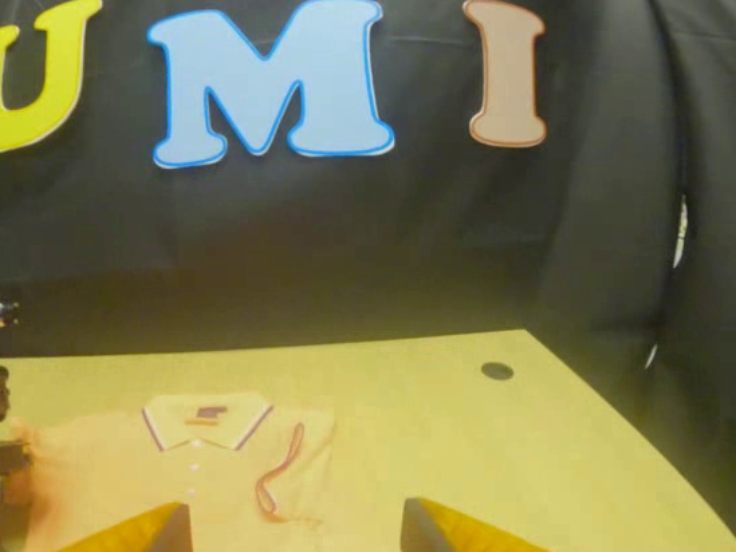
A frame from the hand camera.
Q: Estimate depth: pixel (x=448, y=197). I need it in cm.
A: roughly 69.7 centimeters
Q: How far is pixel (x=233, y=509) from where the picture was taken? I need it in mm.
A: roughly 358 millimeters
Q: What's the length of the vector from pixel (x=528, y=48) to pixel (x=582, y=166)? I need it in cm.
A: roughly 25.8 centimeters
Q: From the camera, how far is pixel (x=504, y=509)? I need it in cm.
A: roughly 38.5 centimeters
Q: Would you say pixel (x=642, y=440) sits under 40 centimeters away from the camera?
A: no
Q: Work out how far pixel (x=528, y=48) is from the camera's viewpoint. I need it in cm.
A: roughly 60.4 centimeters
